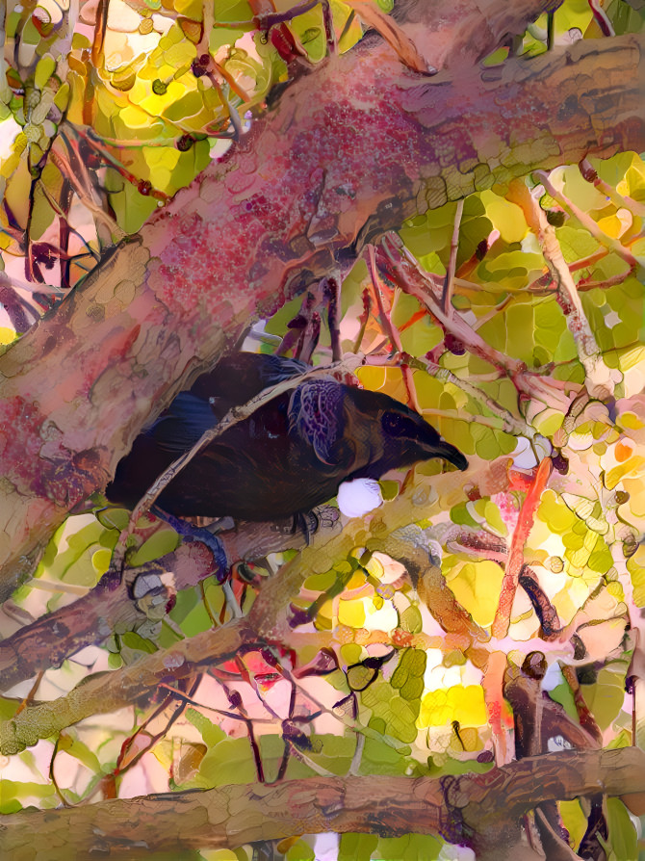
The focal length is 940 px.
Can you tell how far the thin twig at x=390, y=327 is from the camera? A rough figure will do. About 20 inches.
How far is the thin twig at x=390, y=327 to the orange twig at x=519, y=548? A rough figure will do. Around 5 inches, point to point.
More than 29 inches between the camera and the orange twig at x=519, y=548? no
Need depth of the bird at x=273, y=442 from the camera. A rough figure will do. The camera is 20 inches from the bird at x=273, y=442.
